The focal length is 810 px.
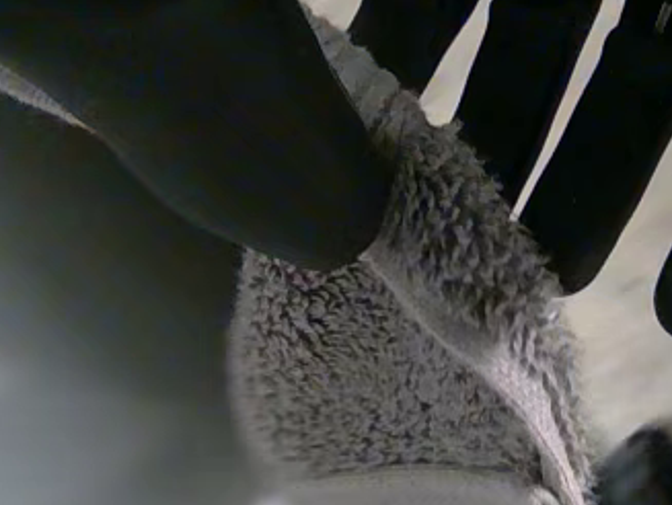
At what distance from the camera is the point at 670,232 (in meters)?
0.533

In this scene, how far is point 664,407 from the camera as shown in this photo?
54.9 cm

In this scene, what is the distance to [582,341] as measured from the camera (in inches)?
22.32

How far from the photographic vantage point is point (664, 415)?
0.550 metres
